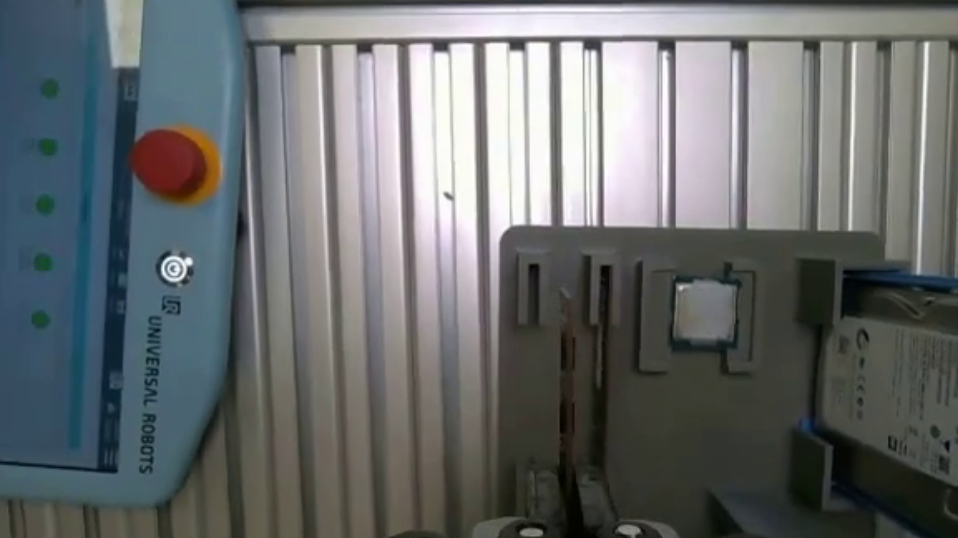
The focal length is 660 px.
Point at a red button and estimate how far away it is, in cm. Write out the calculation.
Position in the image: (168, 160)
Endpoints: (145, 187), (191, 141)
Size in the image = √((191 − 145)² + (187 − 141)²) = 65 px
True size ≈ 2.9 cm
Distance from the camera = focal length × true size ÷ size in the image = 660 × 2.9 ÷ 65 = 29.4 cm
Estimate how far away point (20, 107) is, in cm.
30.9
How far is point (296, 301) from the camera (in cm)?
35.1
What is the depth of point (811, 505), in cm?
36.3
